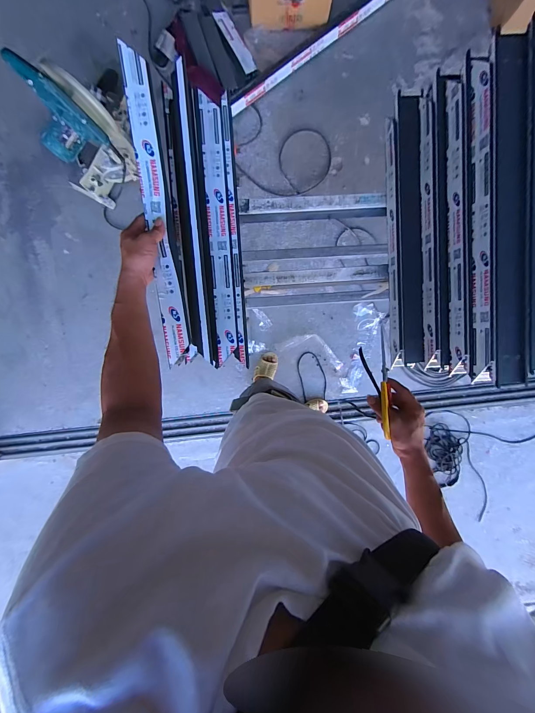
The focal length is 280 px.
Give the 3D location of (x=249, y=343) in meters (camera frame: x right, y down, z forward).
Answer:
(-0.085, -0.062, 1.362)

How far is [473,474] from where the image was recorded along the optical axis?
1.49 m

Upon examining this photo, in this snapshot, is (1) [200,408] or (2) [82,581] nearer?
(2) [82,581]

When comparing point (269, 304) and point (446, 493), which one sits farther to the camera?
point (446, 493)

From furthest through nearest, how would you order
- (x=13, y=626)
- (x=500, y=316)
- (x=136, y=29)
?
(x=136, y=29), (x=500, y=316), (x=13, y=626)

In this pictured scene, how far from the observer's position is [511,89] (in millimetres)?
469

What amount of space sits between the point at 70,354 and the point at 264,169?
1.36 metres

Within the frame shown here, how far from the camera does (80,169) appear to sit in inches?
50.71

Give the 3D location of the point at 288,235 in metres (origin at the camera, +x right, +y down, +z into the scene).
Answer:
(0.104, -0.605, 1.418)

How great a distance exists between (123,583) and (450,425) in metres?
1.71

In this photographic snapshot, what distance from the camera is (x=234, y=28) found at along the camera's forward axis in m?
1.28

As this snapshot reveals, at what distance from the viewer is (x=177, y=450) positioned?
4.729ft

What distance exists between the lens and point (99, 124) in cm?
101.4

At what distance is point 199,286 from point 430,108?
596 millimetres

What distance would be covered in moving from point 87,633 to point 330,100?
1.88 meters

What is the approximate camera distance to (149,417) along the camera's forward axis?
397 mm

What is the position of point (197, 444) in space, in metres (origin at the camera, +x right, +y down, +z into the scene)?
(-0.359, 0.450, 1.442)

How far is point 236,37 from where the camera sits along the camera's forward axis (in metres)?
1.27

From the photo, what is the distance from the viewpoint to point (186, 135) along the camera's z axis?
0.54m

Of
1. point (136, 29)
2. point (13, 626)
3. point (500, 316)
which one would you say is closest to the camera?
point (13, 626)

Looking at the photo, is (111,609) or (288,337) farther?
(288,337)

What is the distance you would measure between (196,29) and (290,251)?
1.14 meters

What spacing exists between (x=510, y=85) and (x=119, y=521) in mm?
808
